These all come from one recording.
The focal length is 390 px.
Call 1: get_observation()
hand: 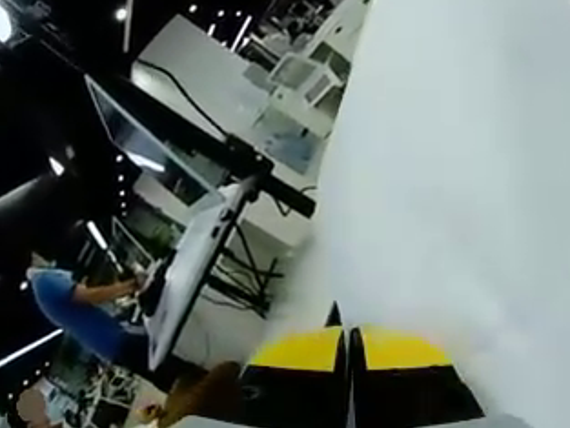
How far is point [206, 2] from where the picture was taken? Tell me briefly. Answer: Point [206, 2] lies at roughly 492.1 centimetres from the camera.
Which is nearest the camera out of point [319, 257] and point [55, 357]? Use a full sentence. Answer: In the comparison between point [319, 257] and point [55, 357], the closer to the camera is point [319, 257].
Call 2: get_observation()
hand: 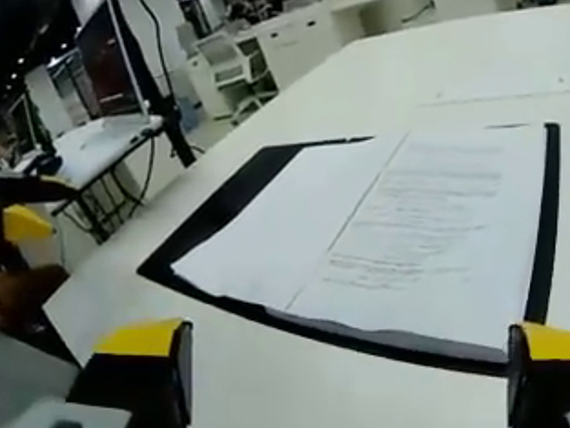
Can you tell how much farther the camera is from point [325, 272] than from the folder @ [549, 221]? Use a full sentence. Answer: Measured from the camera, point [325, 272] sits behind the folder @ [549, 221] by 7.4 centimetres.
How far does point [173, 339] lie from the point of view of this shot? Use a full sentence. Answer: From where the picture was taken, point [173, 339] is about 13.7 centimetres away.
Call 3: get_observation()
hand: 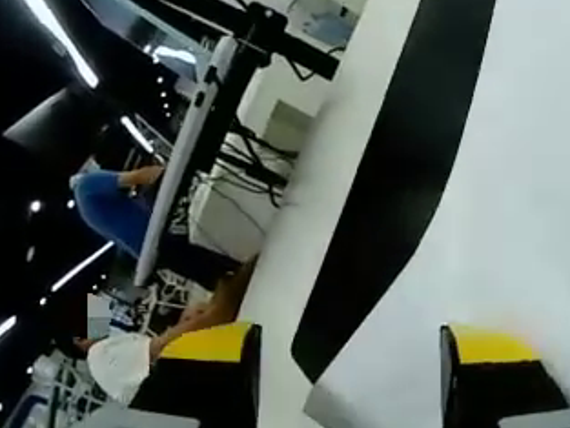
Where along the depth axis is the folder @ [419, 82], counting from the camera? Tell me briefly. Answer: The folder @ [419, 82] appears at a camera distance of 22.2 centimetres.
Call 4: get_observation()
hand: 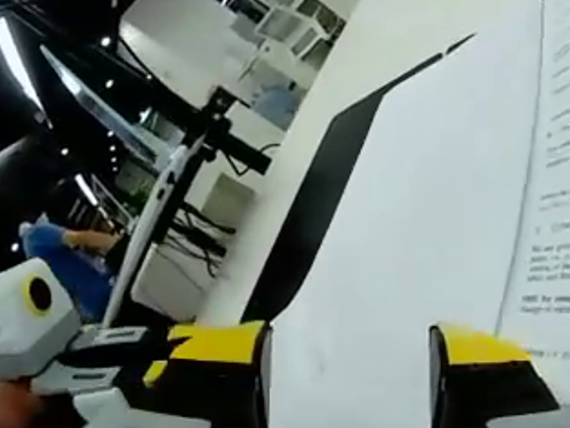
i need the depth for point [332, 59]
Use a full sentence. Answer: In this image, the depth of point [332, 59] is roughly 64.0 centimetres.
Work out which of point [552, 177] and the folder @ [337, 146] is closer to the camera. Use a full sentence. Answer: Of the folder @ [337, 146] and point [552, 177], the one nearer the lens is point [552, 177].
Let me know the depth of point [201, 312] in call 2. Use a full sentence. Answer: In camera coordinates, point [201, 312] in call 2 has a depth of 38.7 centimetres.
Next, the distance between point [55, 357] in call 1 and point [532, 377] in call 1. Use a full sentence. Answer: In the real scene, point [55, 357] in call 1 and point [532, 377] in call 1 are separated by 630.5 centimetres, point to point.
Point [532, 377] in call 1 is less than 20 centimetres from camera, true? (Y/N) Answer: Y
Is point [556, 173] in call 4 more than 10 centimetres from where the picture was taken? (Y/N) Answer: Y
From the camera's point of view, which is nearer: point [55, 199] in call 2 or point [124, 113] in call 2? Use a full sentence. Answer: Comparing how far point [55, 199] in call 2 and point [124, 113] in call 2 are from the camera, the nearer is point [55, 199] in call 2.
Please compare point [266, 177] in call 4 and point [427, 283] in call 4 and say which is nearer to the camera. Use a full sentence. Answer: Comparing point [266, 177] in call 4 with point [427, 283] in call 4, the nearer to the camera is point [427, 283] in call 4.
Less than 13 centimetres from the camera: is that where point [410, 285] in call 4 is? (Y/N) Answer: N
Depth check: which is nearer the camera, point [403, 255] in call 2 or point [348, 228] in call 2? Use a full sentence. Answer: Measured from the camera, the closer of point [403, 255] in call 2 and point [348, 228] in call 2 is point [403, 255] in call 2.
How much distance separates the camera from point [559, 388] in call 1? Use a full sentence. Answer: Point [559, 388] in call 1 has a depth from the camera of 12.1 centimetres.
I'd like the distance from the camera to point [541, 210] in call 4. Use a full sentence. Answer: Looking through the camera, point [541, 210] in call 4 is about 12.7 centimetres away.
